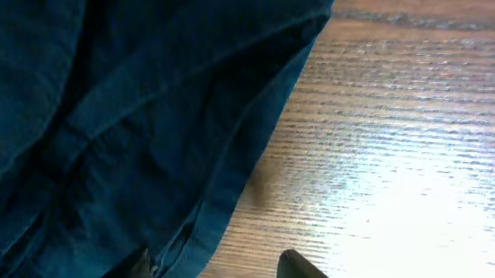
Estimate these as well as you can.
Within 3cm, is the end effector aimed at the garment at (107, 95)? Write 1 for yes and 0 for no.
0

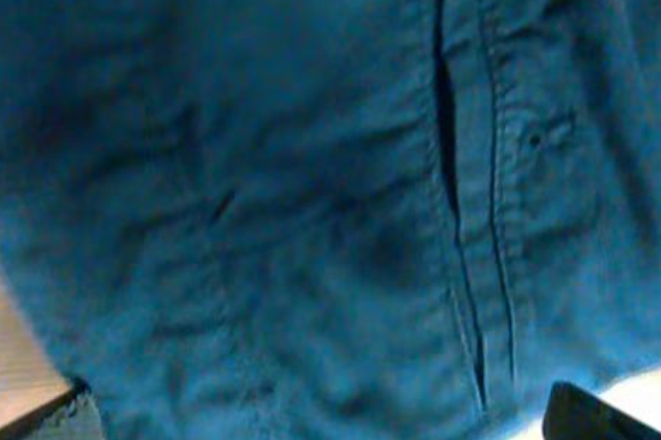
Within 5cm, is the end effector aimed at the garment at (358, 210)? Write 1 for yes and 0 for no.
1

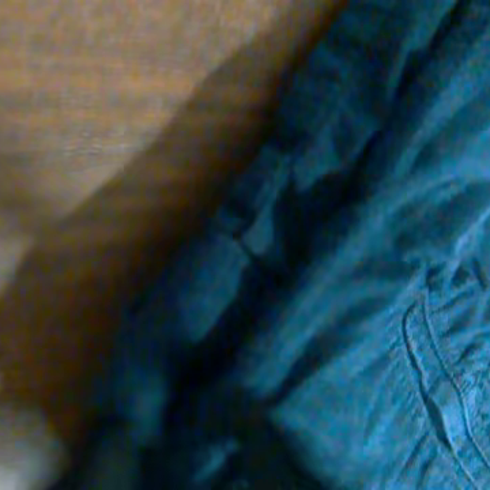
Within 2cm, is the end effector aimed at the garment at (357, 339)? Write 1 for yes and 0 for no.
0

